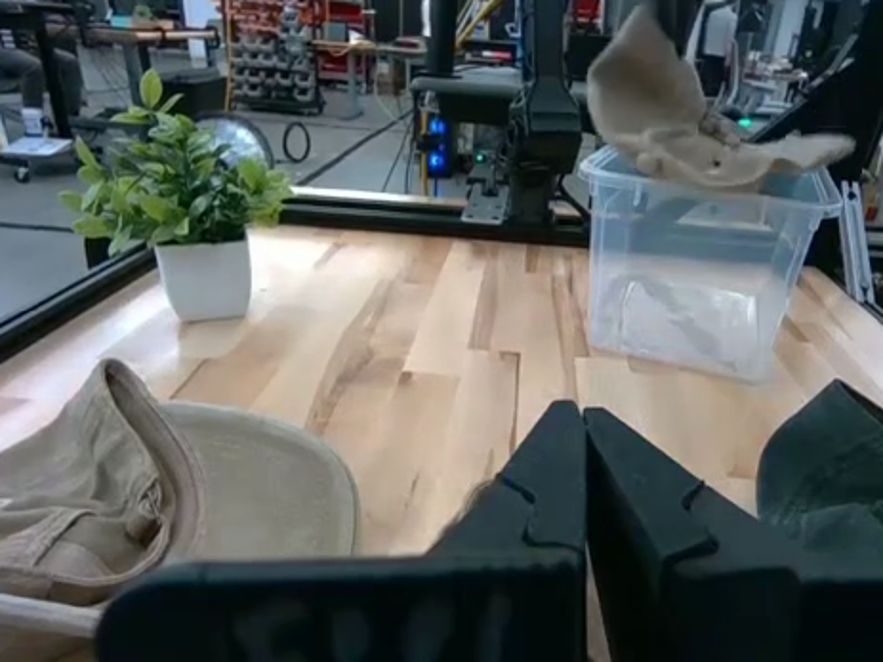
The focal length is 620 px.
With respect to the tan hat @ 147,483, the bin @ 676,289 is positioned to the right in the frame.
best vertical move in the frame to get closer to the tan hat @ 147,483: down
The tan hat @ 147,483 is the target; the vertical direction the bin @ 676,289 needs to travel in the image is down.
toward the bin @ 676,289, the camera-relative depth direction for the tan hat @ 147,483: farther
